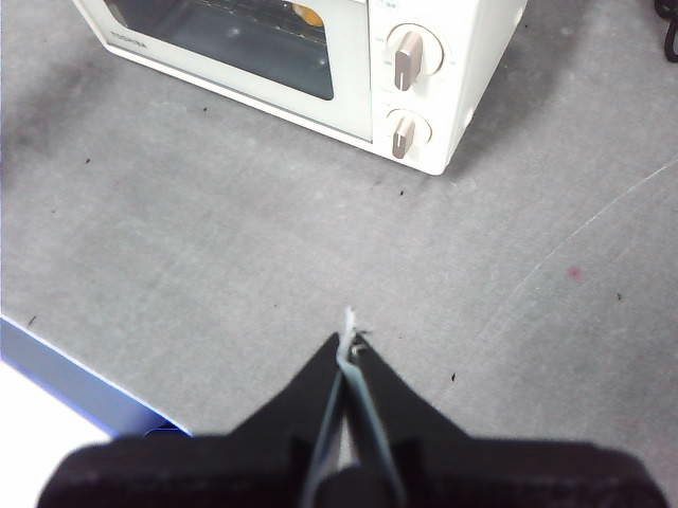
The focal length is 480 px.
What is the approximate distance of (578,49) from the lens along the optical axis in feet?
1.575

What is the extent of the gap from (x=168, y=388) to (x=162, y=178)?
19.8 centimetres

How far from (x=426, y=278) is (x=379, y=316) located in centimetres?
5.1

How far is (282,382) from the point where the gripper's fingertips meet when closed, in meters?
0.257

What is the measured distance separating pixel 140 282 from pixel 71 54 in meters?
0.296

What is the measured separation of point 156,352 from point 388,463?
1.170 ft

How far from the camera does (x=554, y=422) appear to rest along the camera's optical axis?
1.145ft

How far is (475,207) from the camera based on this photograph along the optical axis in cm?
42.1

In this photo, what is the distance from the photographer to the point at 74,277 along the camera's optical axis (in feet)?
1.379

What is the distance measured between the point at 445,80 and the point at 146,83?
0.344 meters

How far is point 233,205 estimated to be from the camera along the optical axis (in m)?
0.439

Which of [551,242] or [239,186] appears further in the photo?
[239,186]

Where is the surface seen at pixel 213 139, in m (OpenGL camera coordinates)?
(-0.132, 0.111, -0.470)

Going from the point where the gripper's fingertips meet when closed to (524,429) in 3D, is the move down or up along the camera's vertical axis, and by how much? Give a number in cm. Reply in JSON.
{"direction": "down", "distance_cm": 10.3}

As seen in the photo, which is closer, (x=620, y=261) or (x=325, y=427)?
(x=325, y=427)

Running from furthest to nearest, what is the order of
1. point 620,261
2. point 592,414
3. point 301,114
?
point 301,114 → point 620,261 → point 592,414

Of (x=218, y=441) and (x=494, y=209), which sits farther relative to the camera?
(x=494, y=209)

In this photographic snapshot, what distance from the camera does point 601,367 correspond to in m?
0.361

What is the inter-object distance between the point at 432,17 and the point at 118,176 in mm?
334

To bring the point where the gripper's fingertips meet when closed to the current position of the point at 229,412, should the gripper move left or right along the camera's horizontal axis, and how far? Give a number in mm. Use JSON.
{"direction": "left", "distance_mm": 91}

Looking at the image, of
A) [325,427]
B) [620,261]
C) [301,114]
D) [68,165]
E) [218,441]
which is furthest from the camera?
[68,165]

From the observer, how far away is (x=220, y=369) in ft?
1.249

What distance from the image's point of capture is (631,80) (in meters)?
0.461

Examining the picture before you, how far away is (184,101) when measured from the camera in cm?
49.2

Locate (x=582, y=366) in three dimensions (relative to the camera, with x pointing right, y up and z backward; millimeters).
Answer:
(177, -87, -363)

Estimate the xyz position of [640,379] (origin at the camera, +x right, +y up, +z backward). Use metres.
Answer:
(0.217, -0.095, -0.356)

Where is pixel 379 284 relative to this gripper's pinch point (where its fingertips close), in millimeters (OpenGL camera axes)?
(27, -1, -267)
